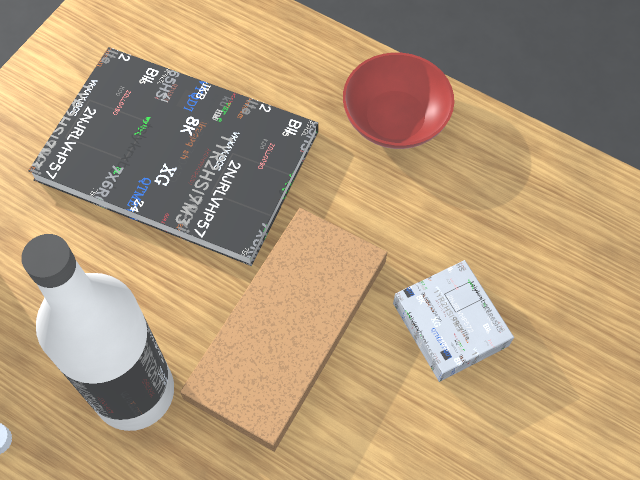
Which is farther out, the surface at <429, 343> or the bowl at <398, 100>?
the bowl at <398, 100>

In this picture, how far from the camera is the book at <177, 154>? No need to be exact. Don't use digits.
ninety-two centimetres

Is the box at <284, 328> nearer the camera than the surface at <510, 3>, or is it the reverse?
the box at <284, 328>

Depth to the surface at <243, 115>, please. No need to be exact. Don't use digits.
ninety-four centimetres

The box at <284, 328> is how far from the bowl at <398, 100>? No need to be exact. Don't use digits.
thirty centimetres

Please determine how far apart the surface at <87, 151> and the book at <177, 154> are. No need to be exact. Don't use digits.
nine centimetres

Compute the norm of the vector from the surface at <93, 413> to the surface at <275, 356>. No need to be exact. Don't use digits.
eighteen centimetres

What's the distance from my viewpoint to the surface at <93, 413>? No need to be exact. Don't use digits.
eighty-two centimetres

